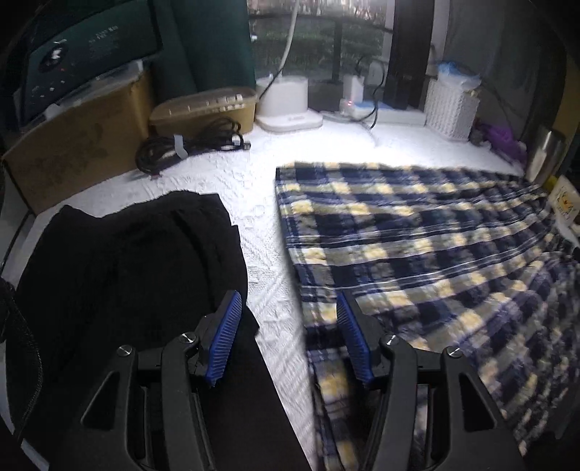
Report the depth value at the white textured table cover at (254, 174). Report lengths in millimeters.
232 mm
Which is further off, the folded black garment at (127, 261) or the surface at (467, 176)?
the surface at (467, 176)
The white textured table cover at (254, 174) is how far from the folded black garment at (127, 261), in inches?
6.1 in
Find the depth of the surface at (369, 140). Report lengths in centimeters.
30.2 cm
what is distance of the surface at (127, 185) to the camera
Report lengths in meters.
0.222 m
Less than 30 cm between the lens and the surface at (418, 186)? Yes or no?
yes
